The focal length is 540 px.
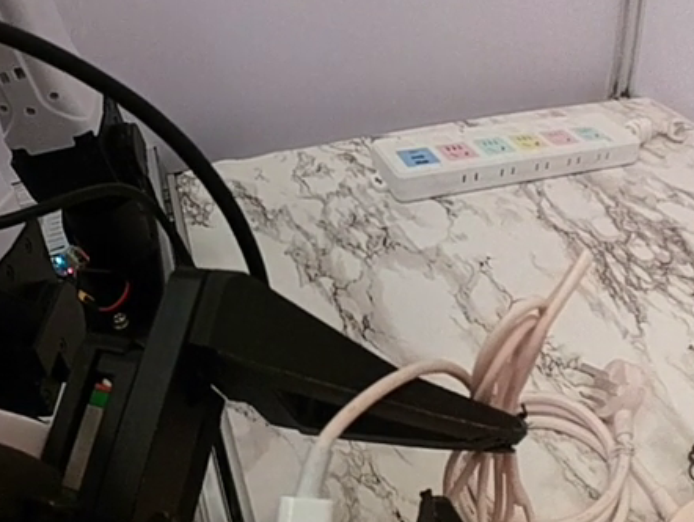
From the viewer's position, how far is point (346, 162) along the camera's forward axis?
0.561m

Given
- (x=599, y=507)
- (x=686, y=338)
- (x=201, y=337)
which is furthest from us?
(x=686, y=338)

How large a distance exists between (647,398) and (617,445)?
66 millimetres

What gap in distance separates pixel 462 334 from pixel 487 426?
0.818ft

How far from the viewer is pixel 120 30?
515 millimetres

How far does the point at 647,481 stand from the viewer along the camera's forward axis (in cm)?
25.5

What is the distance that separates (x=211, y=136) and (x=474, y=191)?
319mm

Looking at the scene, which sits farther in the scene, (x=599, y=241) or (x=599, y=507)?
(x=599, y=241)

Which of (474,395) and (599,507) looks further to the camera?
(599,507)

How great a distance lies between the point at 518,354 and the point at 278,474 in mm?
195

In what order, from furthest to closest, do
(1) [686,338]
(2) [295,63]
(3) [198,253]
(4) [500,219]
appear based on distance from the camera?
(2) [295,63], (4) [500,219], (3) [198,253], (1) [686,338]

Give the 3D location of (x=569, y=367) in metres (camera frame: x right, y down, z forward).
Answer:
(0.148, 0.069, 0.336)

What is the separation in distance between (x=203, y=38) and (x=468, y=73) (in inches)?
14.15

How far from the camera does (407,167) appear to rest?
486 mm

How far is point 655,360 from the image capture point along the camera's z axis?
334 millimetres

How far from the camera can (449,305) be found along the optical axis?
0.384m

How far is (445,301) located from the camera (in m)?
0.390

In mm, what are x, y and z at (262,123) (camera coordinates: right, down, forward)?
(-101, -168, 642)

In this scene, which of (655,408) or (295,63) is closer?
(655,408)

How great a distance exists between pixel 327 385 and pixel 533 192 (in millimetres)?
447

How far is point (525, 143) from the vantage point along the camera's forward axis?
1.720 ft

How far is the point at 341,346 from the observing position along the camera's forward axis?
0.381 feet

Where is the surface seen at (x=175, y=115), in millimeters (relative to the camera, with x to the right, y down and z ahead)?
(-198, -171, 594)
